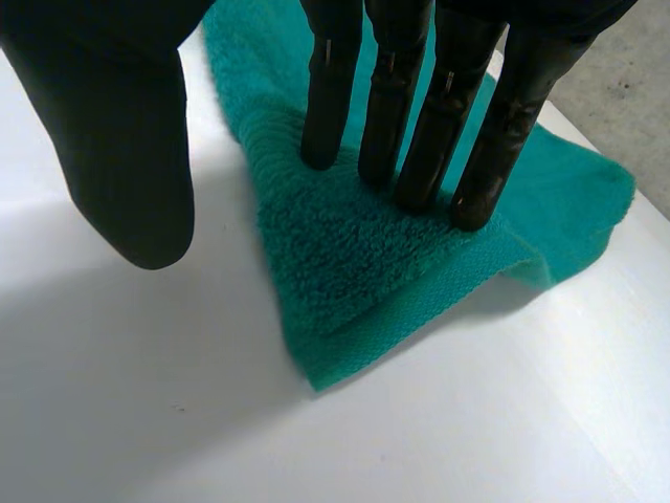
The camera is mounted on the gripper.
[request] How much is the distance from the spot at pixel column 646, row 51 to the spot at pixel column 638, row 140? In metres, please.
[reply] 0.114 metres
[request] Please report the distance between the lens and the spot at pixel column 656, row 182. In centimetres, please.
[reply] 56.7 centimetres
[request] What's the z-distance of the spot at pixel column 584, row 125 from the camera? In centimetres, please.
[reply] 60.5 centimetres
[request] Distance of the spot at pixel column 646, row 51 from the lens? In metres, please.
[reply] 0.542 metres
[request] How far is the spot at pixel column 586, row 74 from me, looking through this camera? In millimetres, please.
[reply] 589 millimetres
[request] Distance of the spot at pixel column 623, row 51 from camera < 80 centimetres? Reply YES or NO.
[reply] YES
